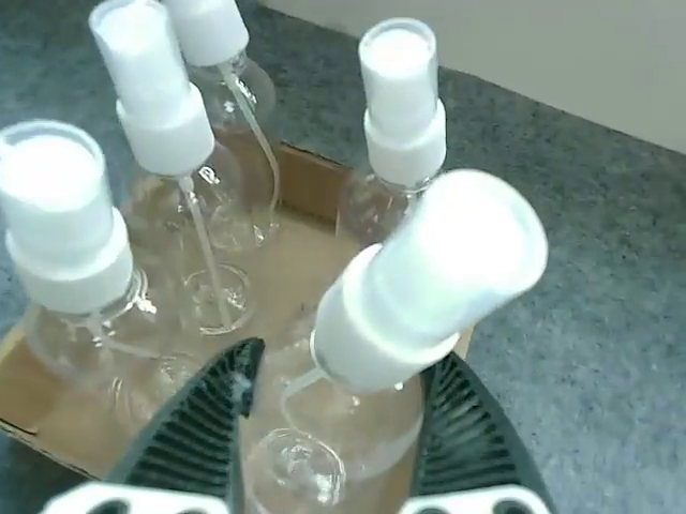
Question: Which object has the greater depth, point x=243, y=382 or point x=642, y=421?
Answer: Point x=642, y=421

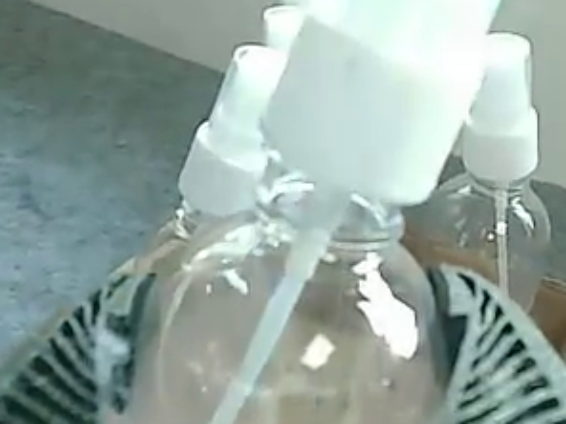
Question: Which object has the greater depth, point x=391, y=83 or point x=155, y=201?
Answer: Point x=155, y=201

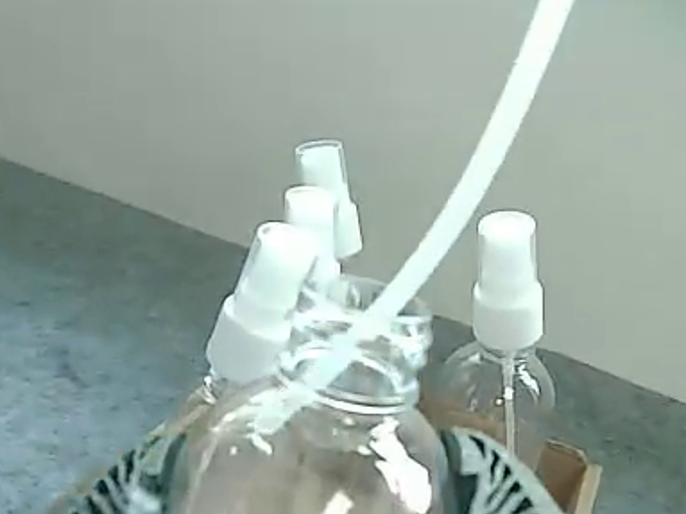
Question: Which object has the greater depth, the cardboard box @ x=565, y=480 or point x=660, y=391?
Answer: Point x=660, y=391

